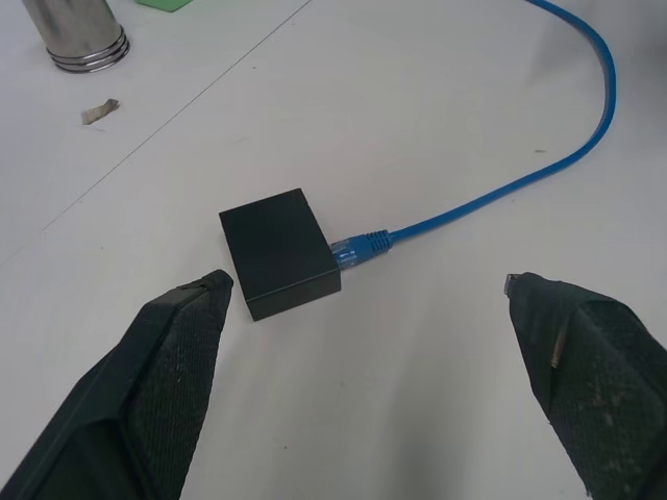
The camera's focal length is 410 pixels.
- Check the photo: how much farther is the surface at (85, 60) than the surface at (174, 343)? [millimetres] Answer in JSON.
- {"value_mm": 239}
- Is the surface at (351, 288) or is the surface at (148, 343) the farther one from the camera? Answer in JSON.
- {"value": "surface at (351, 288)"}
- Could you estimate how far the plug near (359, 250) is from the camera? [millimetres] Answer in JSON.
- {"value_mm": 196}
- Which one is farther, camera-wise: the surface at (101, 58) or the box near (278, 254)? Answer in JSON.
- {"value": "surface at (101, 58)"}
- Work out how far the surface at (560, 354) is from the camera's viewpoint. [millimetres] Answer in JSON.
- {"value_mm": 77}
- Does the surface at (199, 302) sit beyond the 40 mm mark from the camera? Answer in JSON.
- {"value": true}
